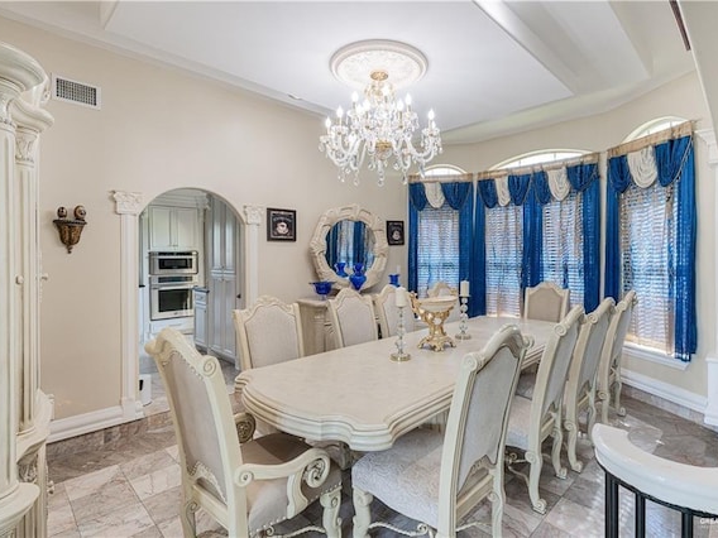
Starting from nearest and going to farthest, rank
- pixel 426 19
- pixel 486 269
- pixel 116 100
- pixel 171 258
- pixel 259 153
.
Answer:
1. pixel 426 19
2. pixel 116 100
3. pixel 259 153
4. pixel 486 269
5. pixel 171 258

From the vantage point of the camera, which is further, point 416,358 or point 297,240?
point 297,240

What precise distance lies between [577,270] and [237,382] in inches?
153

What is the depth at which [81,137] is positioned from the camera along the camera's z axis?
300 centimetres

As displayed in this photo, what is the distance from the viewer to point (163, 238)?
6.44 m

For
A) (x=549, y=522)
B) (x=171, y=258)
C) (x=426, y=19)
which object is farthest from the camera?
(x=171, y=258)

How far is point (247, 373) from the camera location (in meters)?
2.15

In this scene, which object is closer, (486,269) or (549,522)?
(549,522)

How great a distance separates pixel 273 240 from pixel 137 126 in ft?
5.13

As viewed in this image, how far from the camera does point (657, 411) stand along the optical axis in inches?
140

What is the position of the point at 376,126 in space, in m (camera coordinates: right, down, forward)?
(0.12, -1.03, 2.92)

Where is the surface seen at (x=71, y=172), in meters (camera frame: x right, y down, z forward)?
(-2.06, -0.69, 2.96)

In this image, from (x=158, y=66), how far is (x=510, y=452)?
4.00 meters

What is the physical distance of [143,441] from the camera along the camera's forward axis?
312 centimetres

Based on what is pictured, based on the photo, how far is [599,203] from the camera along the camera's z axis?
426 cm

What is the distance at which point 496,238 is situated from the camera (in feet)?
17.0

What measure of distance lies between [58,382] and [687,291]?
16.4 feet

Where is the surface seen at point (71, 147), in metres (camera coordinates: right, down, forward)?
(-2.06, -0.88, 2.96)

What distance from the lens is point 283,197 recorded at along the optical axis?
435cm

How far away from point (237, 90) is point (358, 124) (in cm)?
165

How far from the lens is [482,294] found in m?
5.23

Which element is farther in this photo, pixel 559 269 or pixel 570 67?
pixel 559 269

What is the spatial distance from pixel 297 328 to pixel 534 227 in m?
3.34
